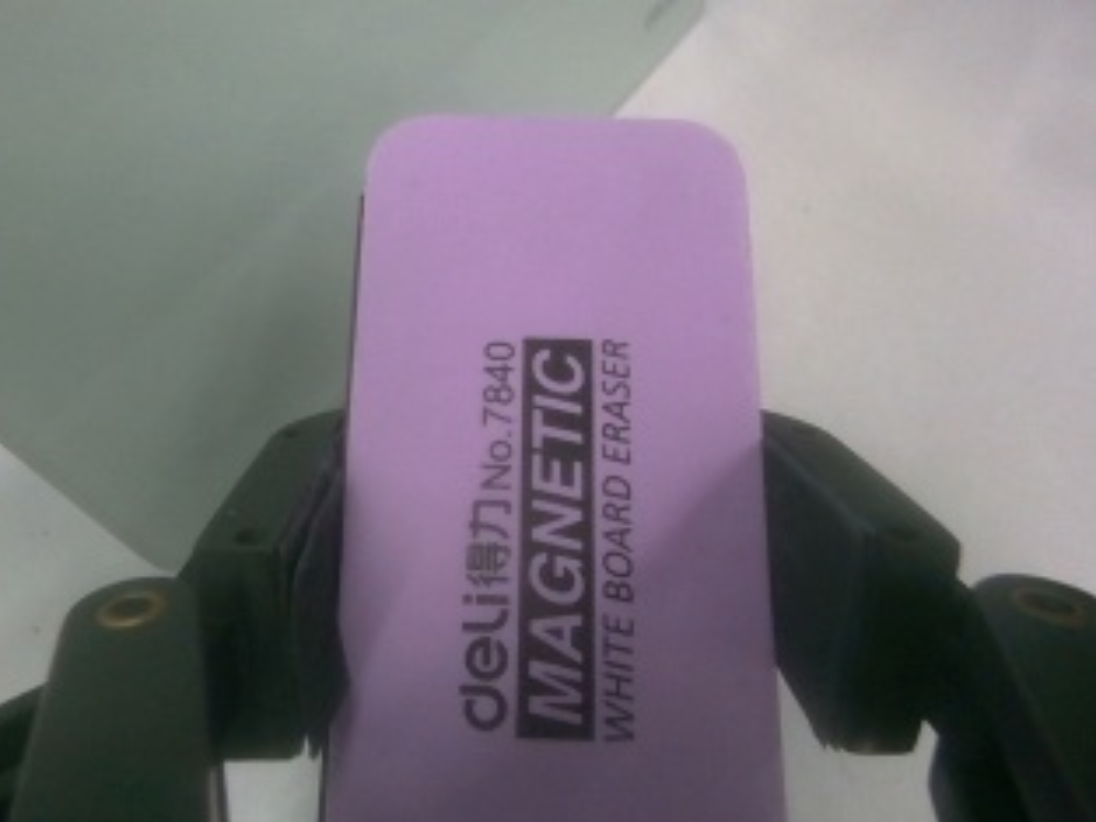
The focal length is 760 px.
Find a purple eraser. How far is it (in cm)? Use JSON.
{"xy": [558, 711], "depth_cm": 7.5}
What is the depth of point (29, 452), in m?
0.114
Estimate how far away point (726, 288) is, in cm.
8.5
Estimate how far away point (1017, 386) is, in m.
0.176
